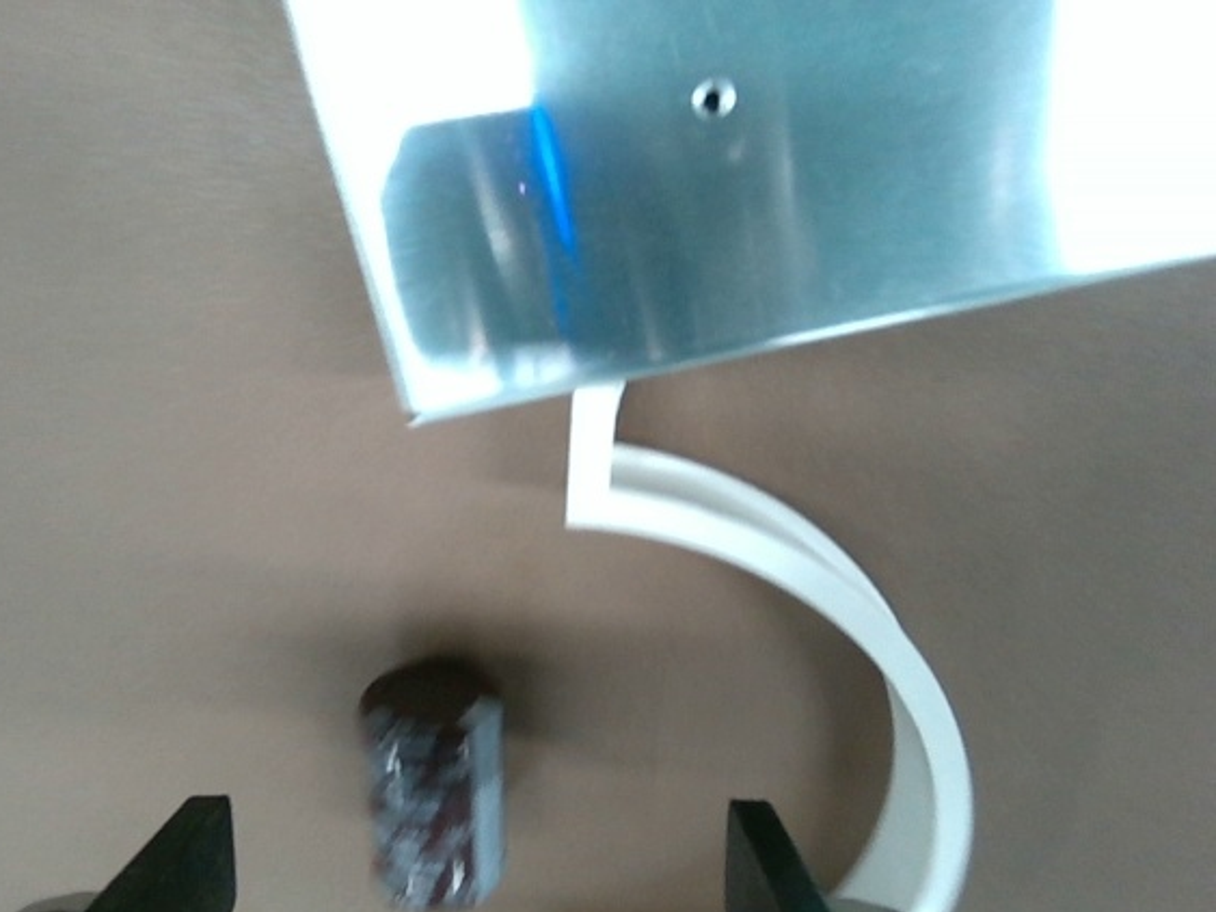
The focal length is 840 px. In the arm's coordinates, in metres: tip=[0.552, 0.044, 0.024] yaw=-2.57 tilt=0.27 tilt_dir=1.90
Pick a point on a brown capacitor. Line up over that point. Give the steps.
Brown capacitor: pixel (430, 714)
Where the gripper would land: (484, 816)
Error right in the picture ≈ -0.011 m
Error up in the picture ≈ 0.022 m
Picture right, in the arm's axes = (cos(yaw), sin(yaw)) = (cos(-2.57), sin(-2.57)) = (-0.841, -0.541)
Picture up, in the arm's axes = (-sin(yaw), cos(yaw)) = (0.541, -0.841)
Move = error right · picture right + error up · picture up = -0.011 · (-0.841, -0.541) + 0.022 · (0.541, -0.841) = (0.021, -0.013) m
Target = tip + move = (0.552, 0.044) + (0.021, -0.013) = (0.573, 0.031) m
Length of the move = √(0.021² + (-0.013)²) = 0.025 m
Lined up already (within 0.02 m)? 0.025 ≥ 0.02, so no
